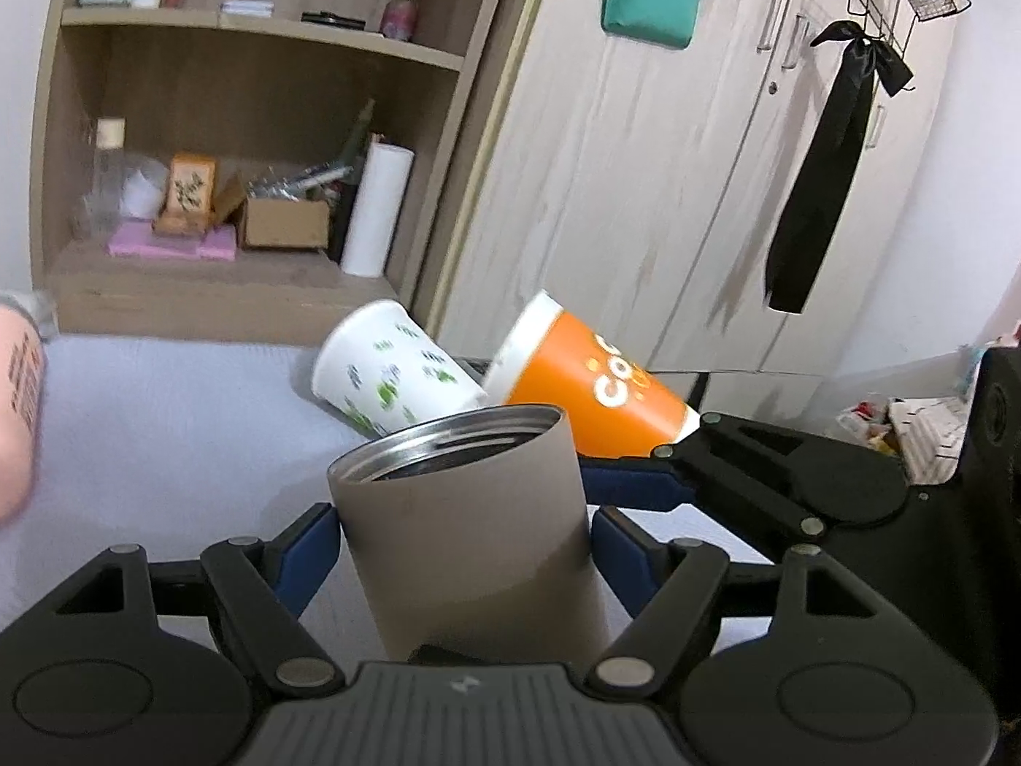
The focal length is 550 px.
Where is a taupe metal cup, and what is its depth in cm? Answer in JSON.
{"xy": [464, 518], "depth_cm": 12.0}
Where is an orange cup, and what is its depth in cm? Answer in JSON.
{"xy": [554, 360], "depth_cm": 32.2}
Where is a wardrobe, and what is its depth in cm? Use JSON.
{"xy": [638, 175], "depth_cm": 64.0}
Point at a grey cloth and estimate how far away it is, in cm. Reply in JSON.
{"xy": [176, 448], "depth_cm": 25.1}
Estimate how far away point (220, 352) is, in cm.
33.1
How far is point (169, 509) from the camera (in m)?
0.218
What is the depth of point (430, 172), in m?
0.625
